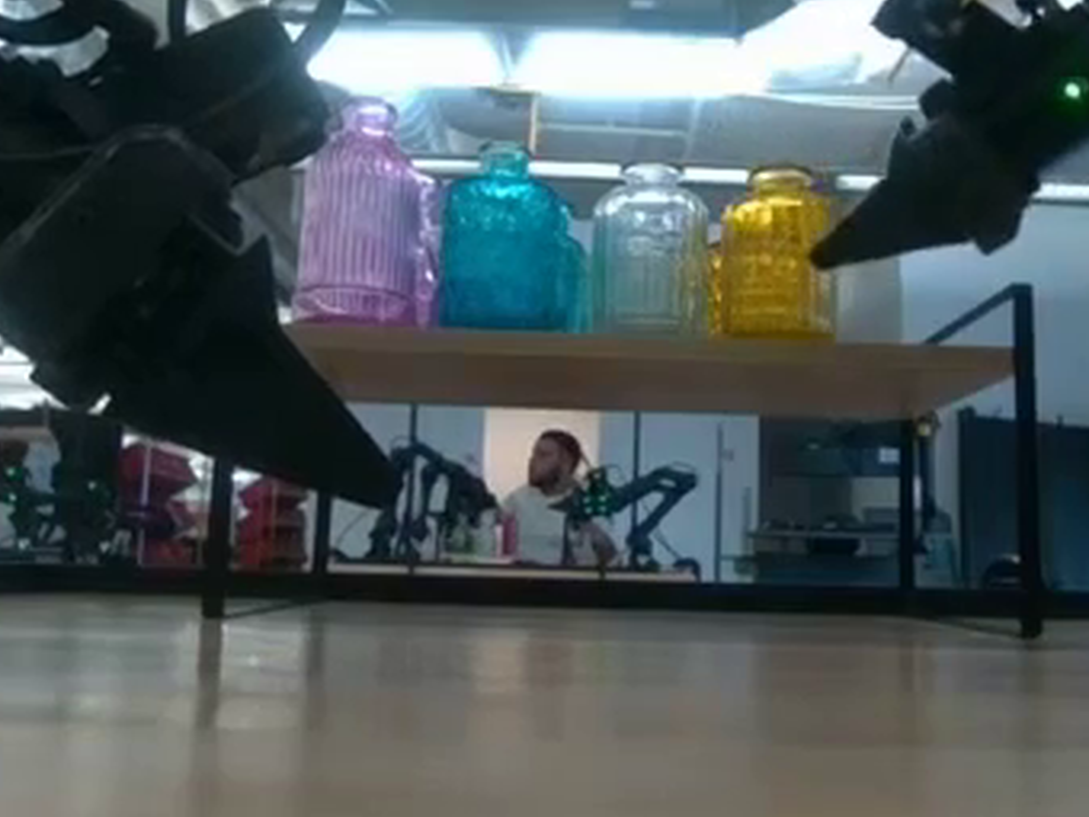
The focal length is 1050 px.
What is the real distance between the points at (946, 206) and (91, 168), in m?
0.308
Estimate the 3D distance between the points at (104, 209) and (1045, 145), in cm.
38.3
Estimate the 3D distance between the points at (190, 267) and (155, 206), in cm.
4.5
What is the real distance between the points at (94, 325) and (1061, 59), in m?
0.392
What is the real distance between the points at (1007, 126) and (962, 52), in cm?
3.7
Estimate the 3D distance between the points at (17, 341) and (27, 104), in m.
0.100
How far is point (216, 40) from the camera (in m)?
0.281
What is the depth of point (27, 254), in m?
0.204
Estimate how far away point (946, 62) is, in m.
0.450
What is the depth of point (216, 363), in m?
0.276
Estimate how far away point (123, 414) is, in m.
0.249
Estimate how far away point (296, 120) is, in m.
0.302
